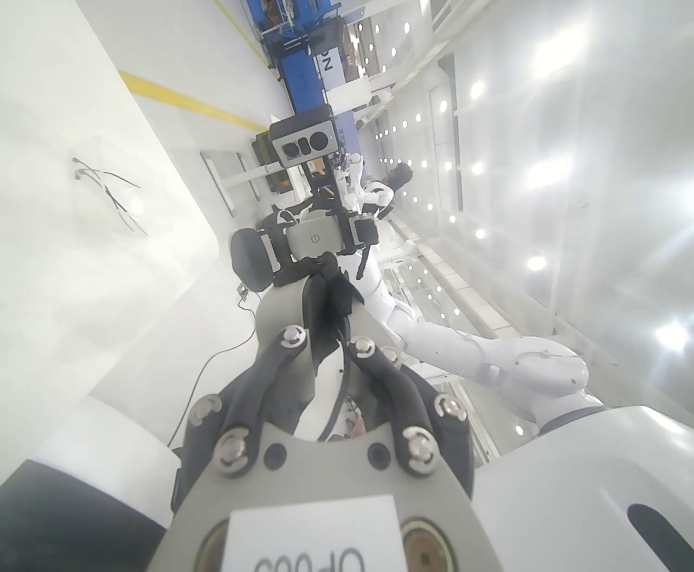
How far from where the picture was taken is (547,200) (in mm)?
3555

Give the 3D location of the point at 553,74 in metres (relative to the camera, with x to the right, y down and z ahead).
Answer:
(2.772, -2.650, 3.050)

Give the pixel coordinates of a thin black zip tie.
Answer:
[104, 188]

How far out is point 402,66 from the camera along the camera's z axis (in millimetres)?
5616

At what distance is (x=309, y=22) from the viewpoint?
4436 millimetres

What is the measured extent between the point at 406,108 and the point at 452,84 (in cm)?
165.7

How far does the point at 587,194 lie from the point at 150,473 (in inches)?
184.40

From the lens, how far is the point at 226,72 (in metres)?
2.723

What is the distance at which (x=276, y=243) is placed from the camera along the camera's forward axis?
241 mm

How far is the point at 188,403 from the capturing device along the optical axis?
3.742ft

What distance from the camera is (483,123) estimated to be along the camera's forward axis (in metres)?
4.269

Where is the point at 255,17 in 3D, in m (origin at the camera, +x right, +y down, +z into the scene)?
(-1.368, -4.669, 4.229)

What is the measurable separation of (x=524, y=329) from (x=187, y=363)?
5.629 meters

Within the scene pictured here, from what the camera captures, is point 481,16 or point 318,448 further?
point 481,16

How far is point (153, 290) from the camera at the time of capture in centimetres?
35.2

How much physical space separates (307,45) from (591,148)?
5142mm

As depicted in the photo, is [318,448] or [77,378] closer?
[318,448]

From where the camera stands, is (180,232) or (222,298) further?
(222,298)

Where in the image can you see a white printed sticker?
[309, 533]
